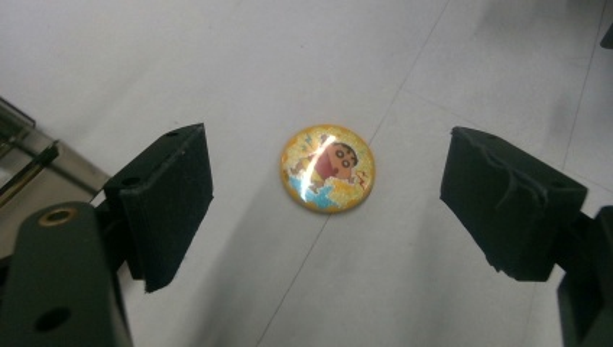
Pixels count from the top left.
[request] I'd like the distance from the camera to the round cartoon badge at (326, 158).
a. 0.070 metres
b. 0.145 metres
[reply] b
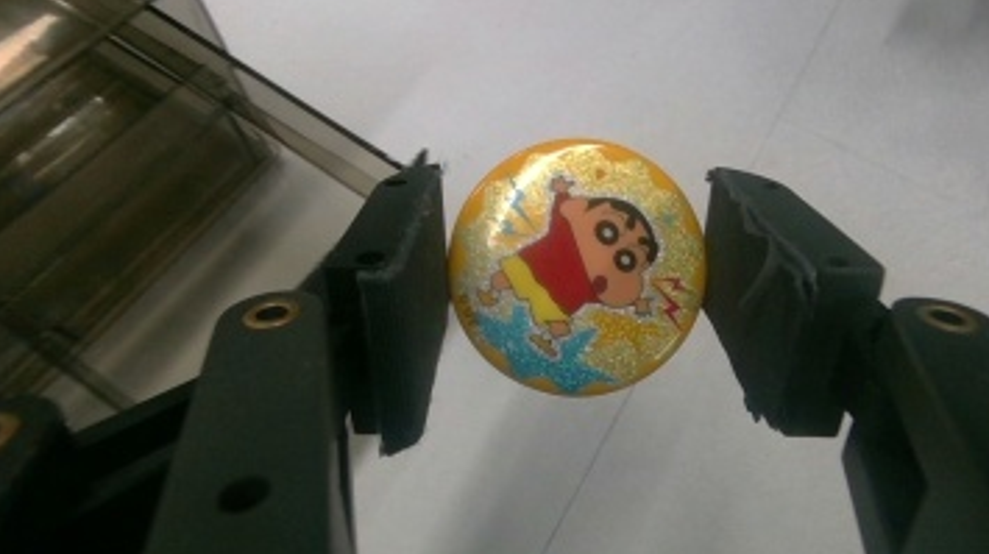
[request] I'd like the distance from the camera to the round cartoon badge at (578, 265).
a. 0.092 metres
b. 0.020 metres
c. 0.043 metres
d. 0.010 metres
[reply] a
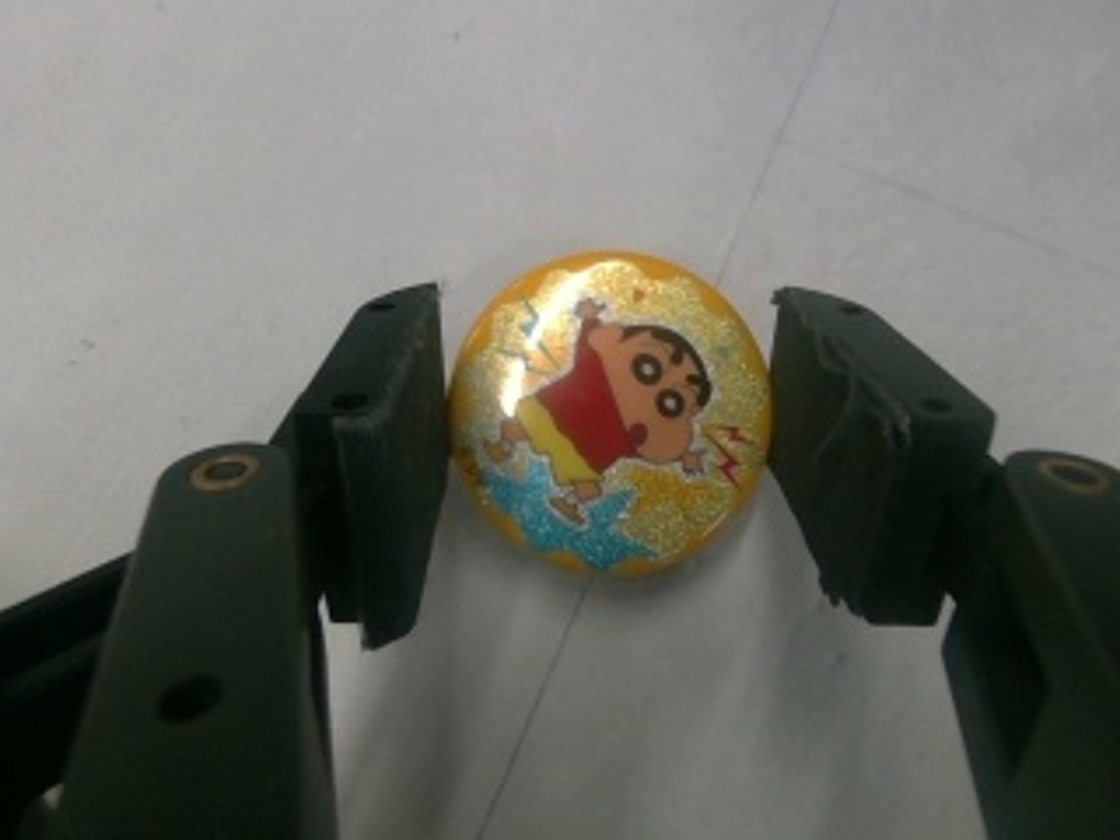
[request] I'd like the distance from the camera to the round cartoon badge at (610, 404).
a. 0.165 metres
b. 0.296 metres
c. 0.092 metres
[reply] c
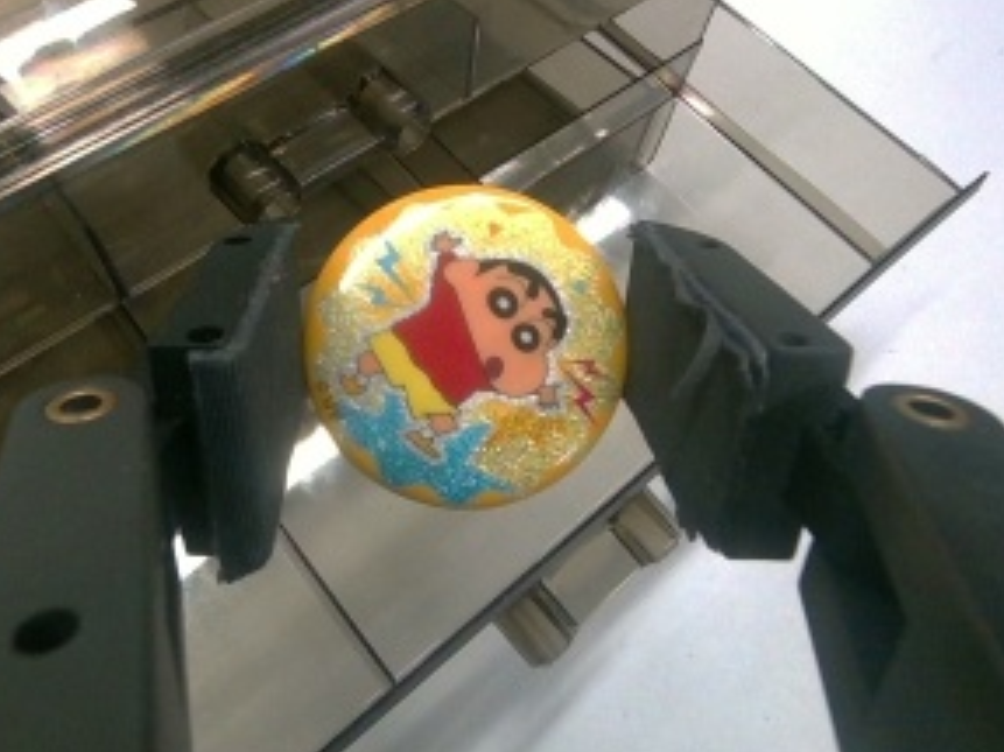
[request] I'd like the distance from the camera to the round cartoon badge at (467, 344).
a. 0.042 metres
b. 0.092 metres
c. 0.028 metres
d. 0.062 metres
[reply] b
